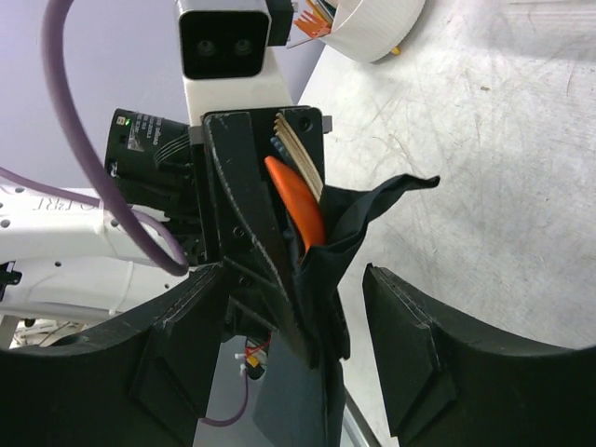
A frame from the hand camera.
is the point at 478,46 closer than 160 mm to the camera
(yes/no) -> no
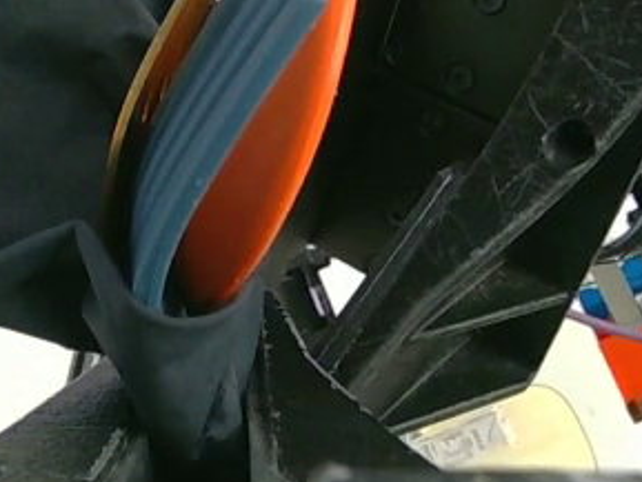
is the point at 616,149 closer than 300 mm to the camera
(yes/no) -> yes
